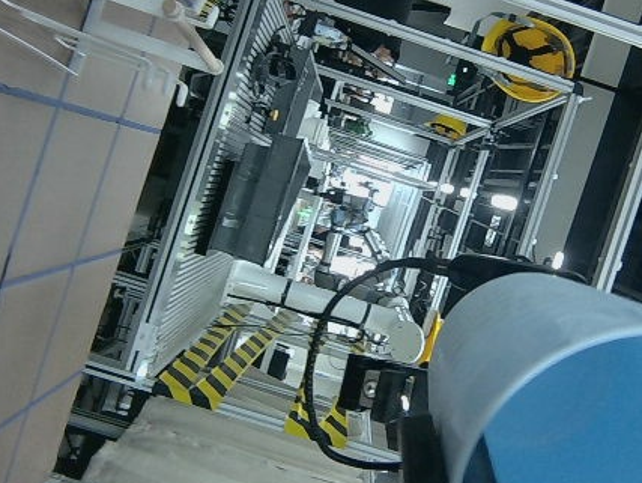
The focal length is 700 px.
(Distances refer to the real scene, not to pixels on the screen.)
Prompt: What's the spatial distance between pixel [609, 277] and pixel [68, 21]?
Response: Roughly 103.0 cm in a straight line.

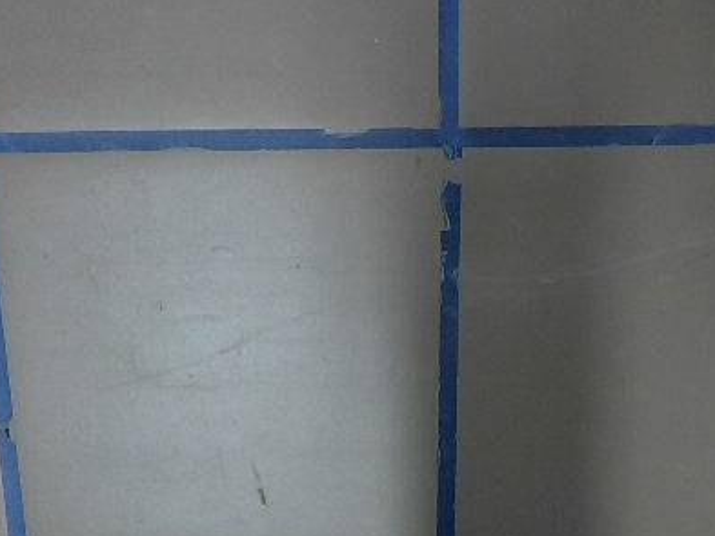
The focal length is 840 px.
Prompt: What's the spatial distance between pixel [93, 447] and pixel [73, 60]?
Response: Roughly 20.4 cm in a straight line.

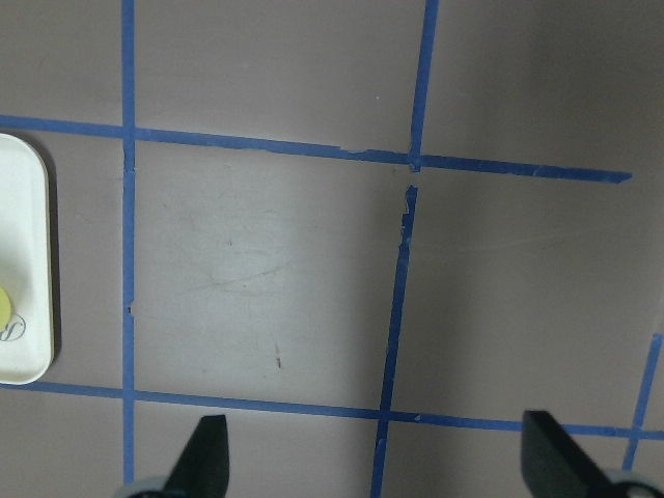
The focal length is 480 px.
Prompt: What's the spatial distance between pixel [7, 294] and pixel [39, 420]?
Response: Roughly 12.8 cm in a straight line.

